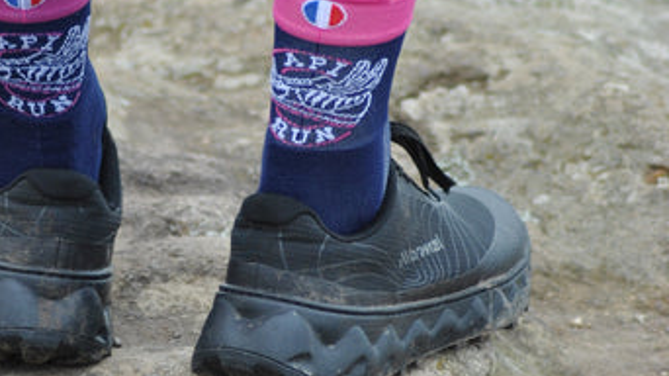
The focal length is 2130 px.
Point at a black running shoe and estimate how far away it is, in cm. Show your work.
Position in the image: (362, 284)
Edge pixels: (194, 351), (523, 230)
Size in pixels = sqrt((523 - 194)^2 + (351 - 230)^2) = 351 px
Real size: about 19.5 cm
Distance = focal length * real size / size in pixels = 2130 * 19.5 / 351 = 118.3 cm
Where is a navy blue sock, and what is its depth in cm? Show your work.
Position in the image: (331, 128)
Edge pixels: (329, 46), (331, 230)
Size in pixels = sqrt((331 - 329)^2 + (230 - 46)^2) = 184 px
Real size: about 10.1 cm
Distance = focal length * real size / size in pixels = 2130 * 10.1 / 184 = 116.9 cm
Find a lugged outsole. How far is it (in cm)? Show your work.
Position in the image: (343, 337)
Edge pixels: (194, 357), (527, 306)
Size in pixels = sqrt((527 - 194)^2 + (357 - 306)^2) = 337 px
Real size: about 18.5 cm
Distance = focal length * real size / size in pixels = 2130 * 18.5 / 337 = 116.9 cm
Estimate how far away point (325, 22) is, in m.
1.13
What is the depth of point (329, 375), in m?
1.17
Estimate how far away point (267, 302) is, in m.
1.17
